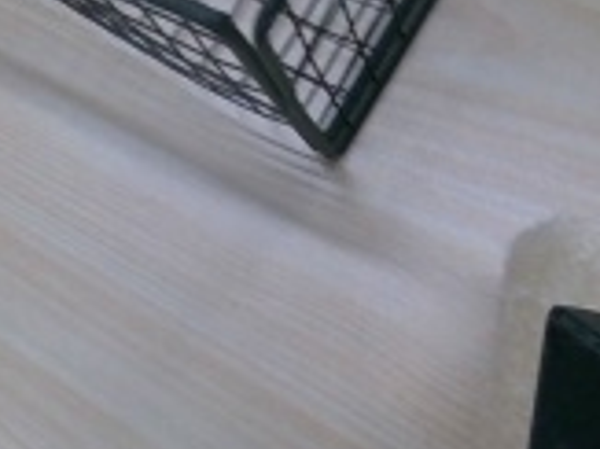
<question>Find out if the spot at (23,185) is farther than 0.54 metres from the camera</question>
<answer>no</answer>
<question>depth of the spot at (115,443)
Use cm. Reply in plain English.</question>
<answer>Seen from the camera, the spot at (115,443) lies at a depth of 20.9 centimetres.</answer>
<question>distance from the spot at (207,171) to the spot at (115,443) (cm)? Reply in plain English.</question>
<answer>Measured in 3D, the distance from the spot at (207,171) to the spot at (115,443) is 7.9 centimetres.</answer>
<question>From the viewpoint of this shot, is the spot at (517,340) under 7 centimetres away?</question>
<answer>no</answer>
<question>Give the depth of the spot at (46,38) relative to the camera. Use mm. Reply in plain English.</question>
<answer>The spot at (46,38) has a depth from the camera of 245 millimetres.</answer>
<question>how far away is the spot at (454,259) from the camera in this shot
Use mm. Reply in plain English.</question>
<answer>Seen from the camera, the spot at (454,259) lies at a depth of 200 millimetres.</answer>
